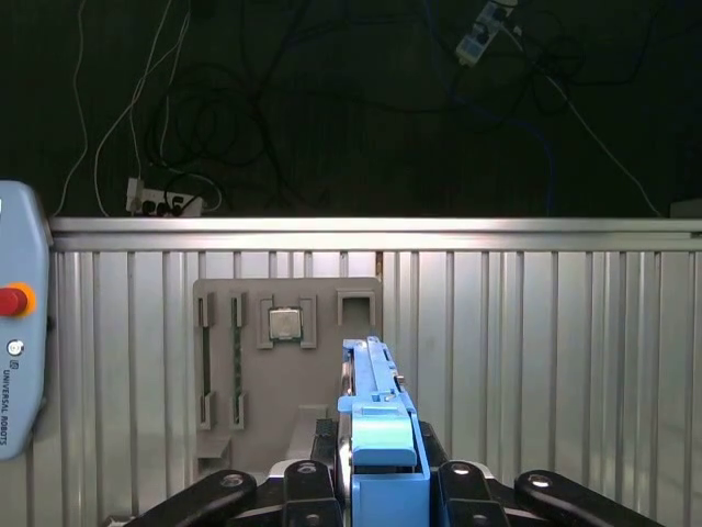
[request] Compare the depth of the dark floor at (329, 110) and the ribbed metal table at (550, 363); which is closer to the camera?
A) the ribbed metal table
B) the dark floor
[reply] A) the ribbed metal table
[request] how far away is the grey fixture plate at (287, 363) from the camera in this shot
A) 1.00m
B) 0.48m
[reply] B) 0.48m
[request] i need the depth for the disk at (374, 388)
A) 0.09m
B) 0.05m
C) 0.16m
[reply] C) 0.16m
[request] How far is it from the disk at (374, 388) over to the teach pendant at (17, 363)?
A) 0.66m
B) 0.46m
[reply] B) 0.46m
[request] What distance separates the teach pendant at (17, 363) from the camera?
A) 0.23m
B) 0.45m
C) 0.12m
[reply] B) 0.45m
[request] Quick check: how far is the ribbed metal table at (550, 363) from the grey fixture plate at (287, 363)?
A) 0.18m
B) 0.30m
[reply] B) 0.30m
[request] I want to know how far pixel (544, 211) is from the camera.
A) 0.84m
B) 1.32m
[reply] B) 1.32m
